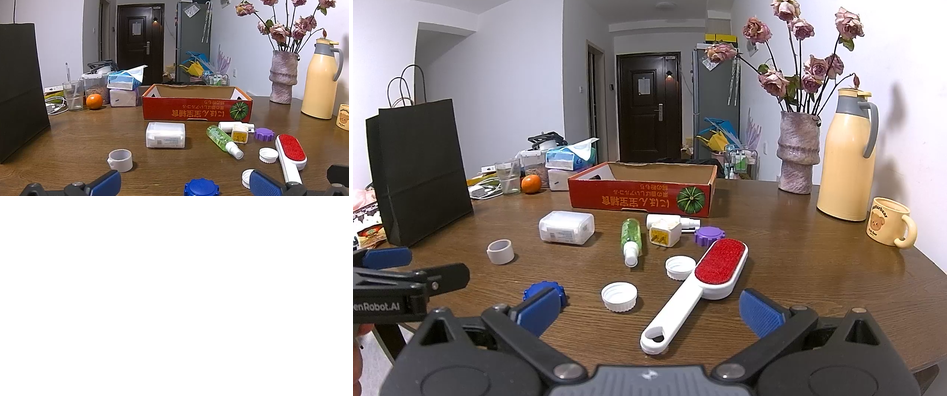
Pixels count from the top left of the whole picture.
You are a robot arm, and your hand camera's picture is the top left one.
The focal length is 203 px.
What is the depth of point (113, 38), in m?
4.315
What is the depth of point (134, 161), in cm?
38.3
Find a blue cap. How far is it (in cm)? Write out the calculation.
Position in the image: (202, 192)
Edges: (183, 193), (219, 193)
Size in pixels = 219 - 183 = 36 px
Physical size: about 5.2 cm
Depth = focal length * physical size / size in pixels = 203 * 5.2 / 36 = 29.3 cm
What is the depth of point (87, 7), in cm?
248.3
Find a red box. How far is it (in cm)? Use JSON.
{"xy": [197, 110], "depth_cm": 58.9}
